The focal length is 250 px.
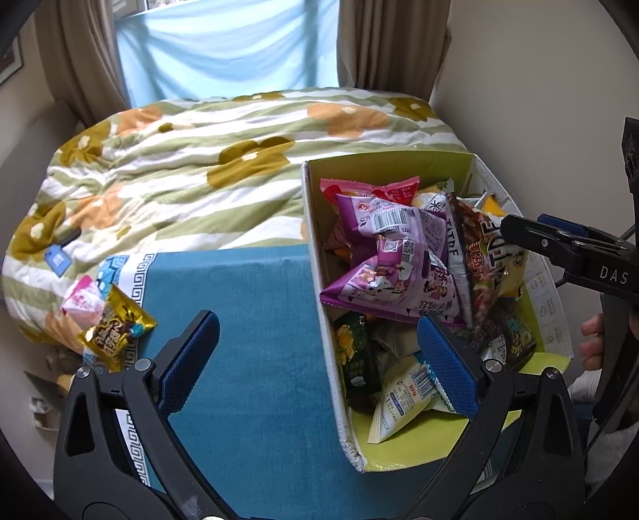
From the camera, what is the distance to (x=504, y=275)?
0.14 metres

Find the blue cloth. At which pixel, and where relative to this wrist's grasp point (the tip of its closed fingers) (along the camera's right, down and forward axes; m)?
(248,321), offset (-0.088, 0.057, 0.154)

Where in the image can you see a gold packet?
(116,332)

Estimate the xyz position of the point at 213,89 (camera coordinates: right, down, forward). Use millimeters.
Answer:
(-587, -853, 1053)

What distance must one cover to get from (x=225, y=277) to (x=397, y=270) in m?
0.24

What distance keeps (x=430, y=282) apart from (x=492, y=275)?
48mm

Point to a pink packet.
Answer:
(82, 300)

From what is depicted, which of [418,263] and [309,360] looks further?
[309,360]

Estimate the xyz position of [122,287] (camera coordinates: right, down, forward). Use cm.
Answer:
(-31.3, 6.5, 29.3)

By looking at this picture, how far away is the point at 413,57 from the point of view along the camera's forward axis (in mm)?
930

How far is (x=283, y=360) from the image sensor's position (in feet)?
0.85

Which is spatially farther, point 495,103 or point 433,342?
point 495,103

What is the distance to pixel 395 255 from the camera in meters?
0.17

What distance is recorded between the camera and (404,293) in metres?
0.17

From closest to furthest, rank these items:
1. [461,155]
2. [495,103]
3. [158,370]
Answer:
[158,370] < [461,155] < [495,103]

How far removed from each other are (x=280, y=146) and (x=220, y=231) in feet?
1.11

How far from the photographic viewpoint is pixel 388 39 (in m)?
0.85

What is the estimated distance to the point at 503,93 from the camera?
23.32 inches

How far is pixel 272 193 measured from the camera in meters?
0.59

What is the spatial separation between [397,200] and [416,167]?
0.07m
